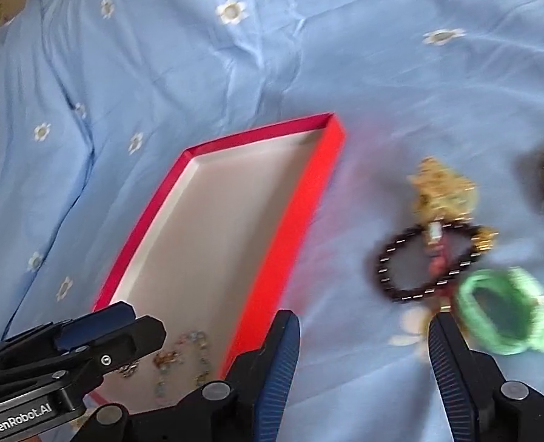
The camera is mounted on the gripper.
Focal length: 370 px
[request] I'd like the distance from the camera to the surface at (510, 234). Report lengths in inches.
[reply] 6.8 in
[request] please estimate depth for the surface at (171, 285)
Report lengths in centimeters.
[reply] 33.4 cm
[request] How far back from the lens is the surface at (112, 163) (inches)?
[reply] 29.3 in
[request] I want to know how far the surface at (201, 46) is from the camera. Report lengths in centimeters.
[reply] 56.0 cm
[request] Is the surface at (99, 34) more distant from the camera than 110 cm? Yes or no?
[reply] no
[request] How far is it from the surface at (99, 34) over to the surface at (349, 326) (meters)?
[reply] 0.778 m
